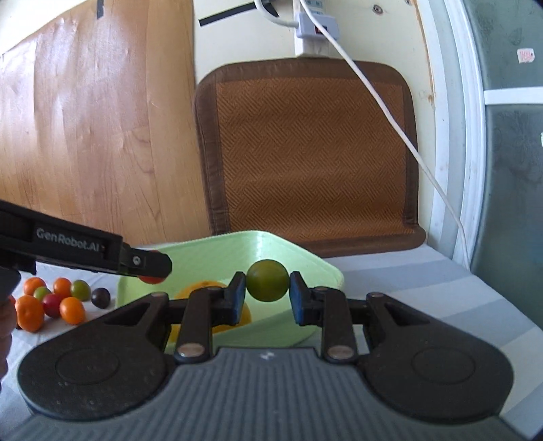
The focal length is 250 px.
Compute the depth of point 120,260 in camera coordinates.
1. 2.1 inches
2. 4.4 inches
2

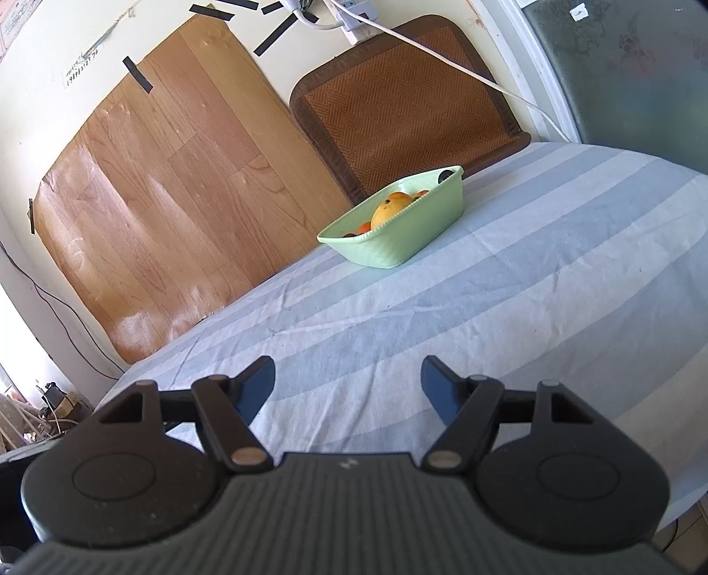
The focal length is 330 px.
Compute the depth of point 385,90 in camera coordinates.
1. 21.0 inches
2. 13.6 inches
1

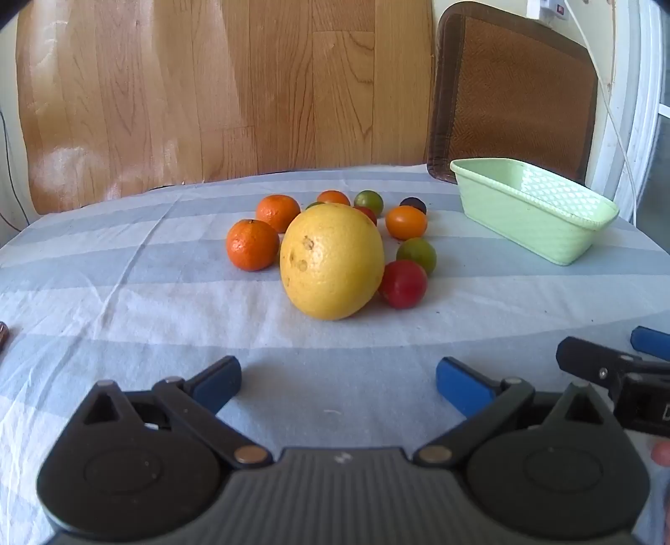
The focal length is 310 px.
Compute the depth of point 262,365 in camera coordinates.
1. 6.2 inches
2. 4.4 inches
1

